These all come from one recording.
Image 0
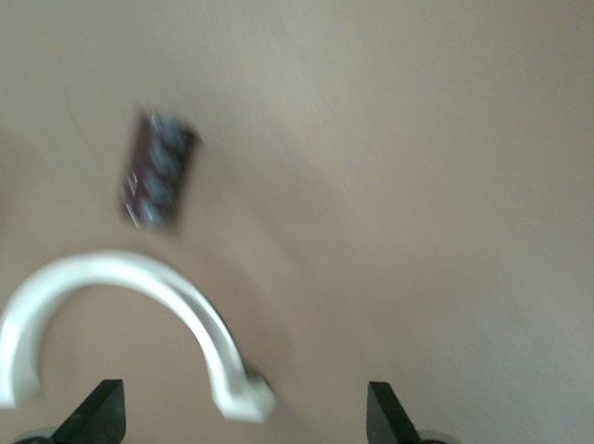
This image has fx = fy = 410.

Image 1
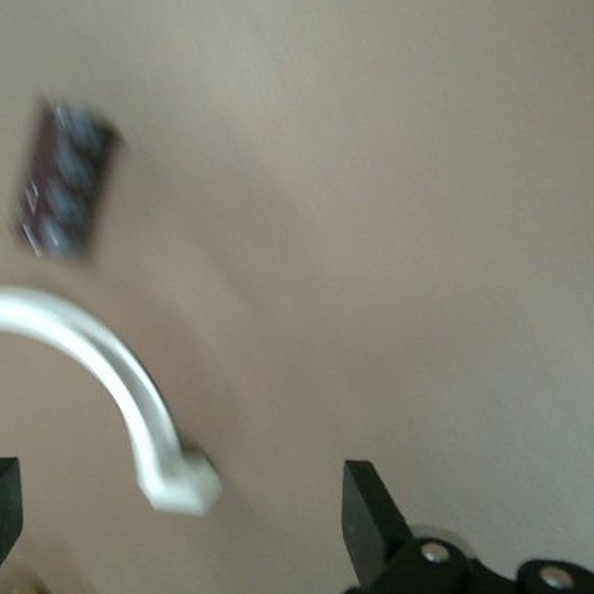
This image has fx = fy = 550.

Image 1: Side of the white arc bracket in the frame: left.
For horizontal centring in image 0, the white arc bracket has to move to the right.
